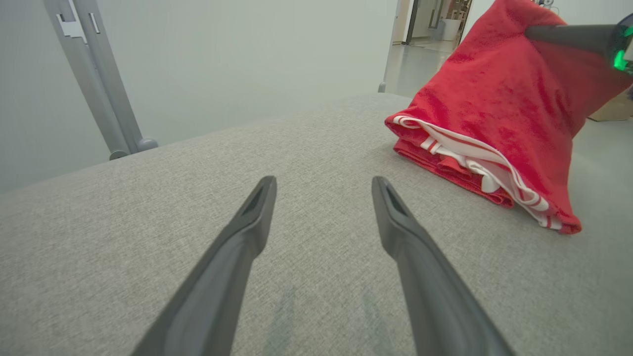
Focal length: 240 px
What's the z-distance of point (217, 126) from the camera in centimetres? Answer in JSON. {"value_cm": 67.0}
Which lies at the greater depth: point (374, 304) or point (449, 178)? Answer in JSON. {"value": "point (449, 178)"}
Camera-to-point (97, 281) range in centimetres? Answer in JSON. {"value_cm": 14.0}
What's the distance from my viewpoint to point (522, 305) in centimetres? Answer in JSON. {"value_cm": 15.0}
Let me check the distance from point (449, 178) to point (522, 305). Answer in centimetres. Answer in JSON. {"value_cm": 12.9}
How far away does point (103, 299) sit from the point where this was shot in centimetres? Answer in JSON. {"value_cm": 13.2}
